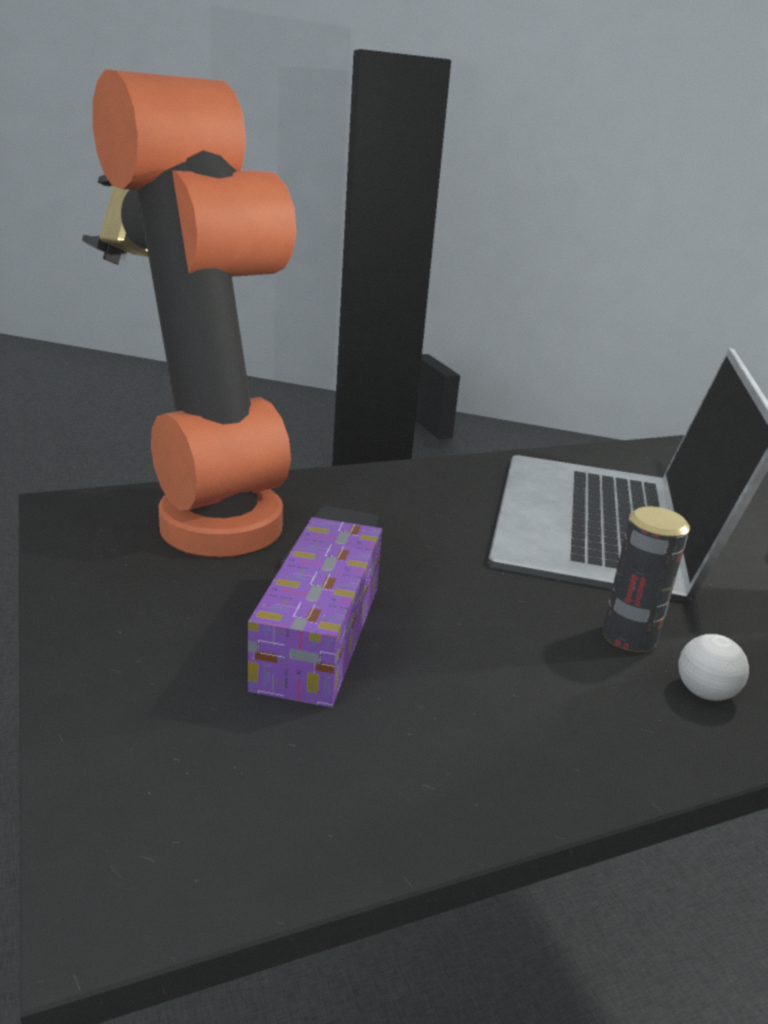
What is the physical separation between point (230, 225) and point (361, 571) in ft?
1.195

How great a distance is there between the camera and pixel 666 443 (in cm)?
128.8

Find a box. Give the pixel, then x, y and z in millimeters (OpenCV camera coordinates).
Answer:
(314, 613), at (-57, 83, 655)

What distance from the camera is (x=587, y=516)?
39.25 inches

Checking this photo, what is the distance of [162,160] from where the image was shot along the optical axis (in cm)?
76.0

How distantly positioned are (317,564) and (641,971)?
95.3cm

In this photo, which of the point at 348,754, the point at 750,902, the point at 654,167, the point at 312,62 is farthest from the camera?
the point at 312,62

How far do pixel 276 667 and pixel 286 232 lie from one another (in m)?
0.449

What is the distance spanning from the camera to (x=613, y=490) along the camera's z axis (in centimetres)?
107.2

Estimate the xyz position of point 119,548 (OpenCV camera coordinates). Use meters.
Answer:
(-0.286, 0.039, 0.865)

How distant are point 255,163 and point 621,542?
2905mm

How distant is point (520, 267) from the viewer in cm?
317.3

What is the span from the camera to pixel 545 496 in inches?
40.97

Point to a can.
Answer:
(644, 578)

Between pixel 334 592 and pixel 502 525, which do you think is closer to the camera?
pixel 334 592

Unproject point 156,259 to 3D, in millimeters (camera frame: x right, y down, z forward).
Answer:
(-228, -253, 801)

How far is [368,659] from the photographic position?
72.5cm

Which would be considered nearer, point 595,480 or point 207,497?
point 207,497

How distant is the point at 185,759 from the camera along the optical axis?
0.599 meters
